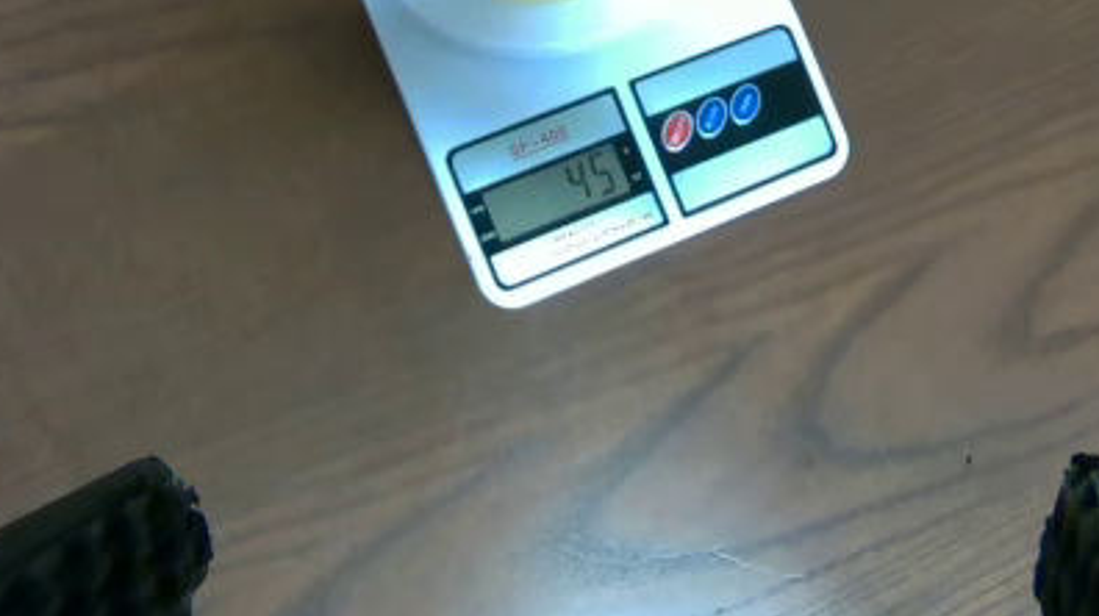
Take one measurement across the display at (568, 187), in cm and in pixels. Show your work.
True size ~ 5.0 cm
Endpoints: (492, 218), (619, 168)
Size in the image = sqrt((619 - 492)**2 + (218 - 168)**2) = 136 px
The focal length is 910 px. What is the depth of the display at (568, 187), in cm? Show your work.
Depth = focal length * true size / size in the image = 910 * 5.0 / 136 = 33.5 cm
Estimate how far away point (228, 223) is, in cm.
33.3
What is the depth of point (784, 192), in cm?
34.3
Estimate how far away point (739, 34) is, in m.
0.345
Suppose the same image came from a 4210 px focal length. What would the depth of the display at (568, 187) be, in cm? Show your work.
Depth = focal length * true size / size in the image = 4210 * 5.0 / 136 = 154.8 cm
